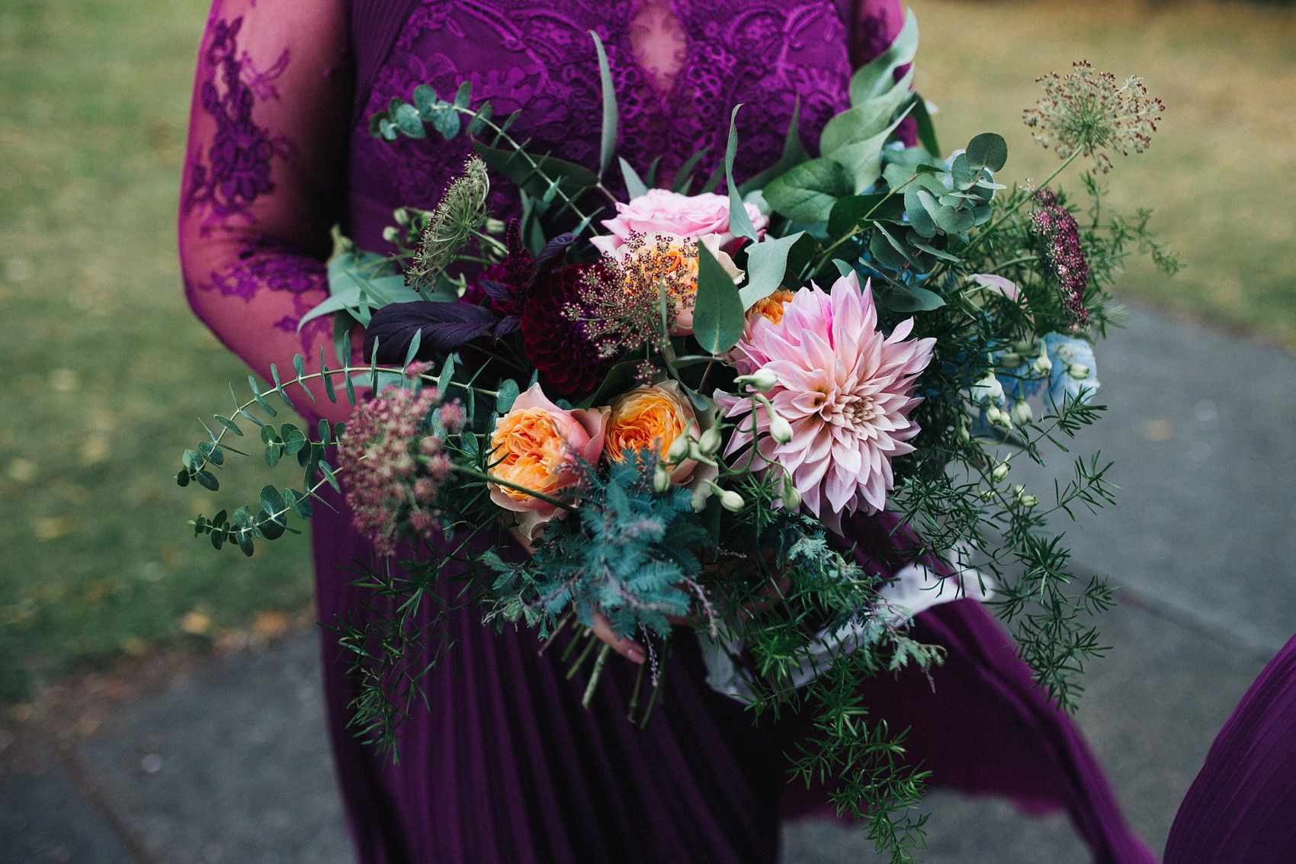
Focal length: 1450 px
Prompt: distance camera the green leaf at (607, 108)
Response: 37.6 inches

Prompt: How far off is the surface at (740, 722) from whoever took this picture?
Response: 42.0 inches

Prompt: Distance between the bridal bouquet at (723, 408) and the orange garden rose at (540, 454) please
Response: 4.1 inches

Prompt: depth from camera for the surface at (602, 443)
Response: 31.9 inches

